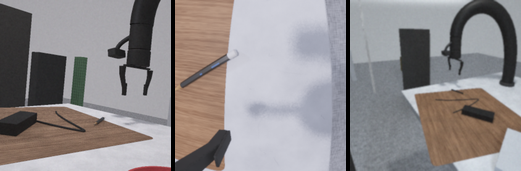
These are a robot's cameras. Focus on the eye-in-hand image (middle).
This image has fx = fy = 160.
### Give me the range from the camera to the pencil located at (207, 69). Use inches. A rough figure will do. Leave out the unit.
8

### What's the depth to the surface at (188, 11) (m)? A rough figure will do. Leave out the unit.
0.18

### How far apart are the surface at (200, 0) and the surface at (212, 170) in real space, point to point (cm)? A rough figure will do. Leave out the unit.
26

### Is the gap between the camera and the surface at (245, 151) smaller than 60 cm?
Yes.

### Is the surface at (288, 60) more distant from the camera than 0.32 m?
No.

